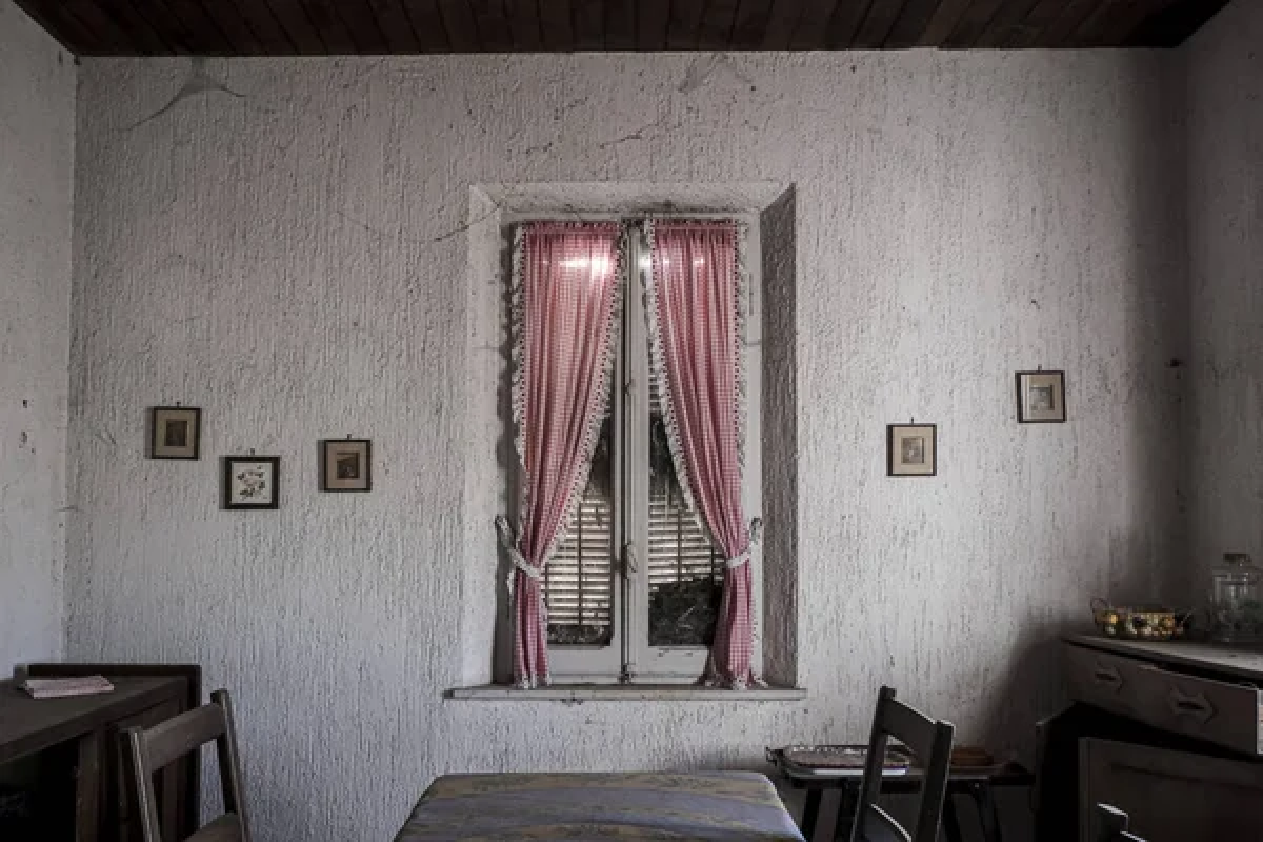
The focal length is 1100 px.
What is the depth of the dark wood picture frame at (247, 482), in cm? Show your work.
Opposite edges: (222, 482), (279, 482)
Real span: about 19.8 cm
Span in the image = 279 - 222 = 57 px
Distance = focal length * real span / span in the image = 1100 * 19.8 / 57 = 382.1 cm
